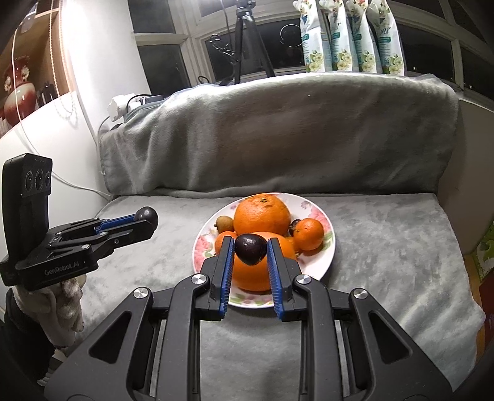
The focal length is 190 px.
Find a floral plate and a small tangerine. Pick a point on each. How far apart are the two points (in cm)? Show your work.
Floral plate: at (322, 213), depth: about 23.5 cm
Small tangerine: at (307, 234), depth: about 19.6 cm
Difference in the image plane: about 3.7 cm
Depth difference = 23.5 - 19.6 = 3.9 cm
Distance = sqrt(difference in the image plane^2 + depth difference^2) = sqrt(3.7^2 + 3.9^2) = 5.4 cm
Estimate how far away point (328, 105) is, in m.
0.227
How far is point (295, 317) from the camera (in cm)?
6.5
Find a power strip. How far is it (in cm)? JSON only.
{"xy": [123, 106], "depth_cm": 34.8}
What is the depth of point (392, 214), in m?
0.227
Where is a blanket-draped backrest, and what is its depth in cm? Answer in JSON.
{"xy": [278, 130], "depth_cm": 27.1}
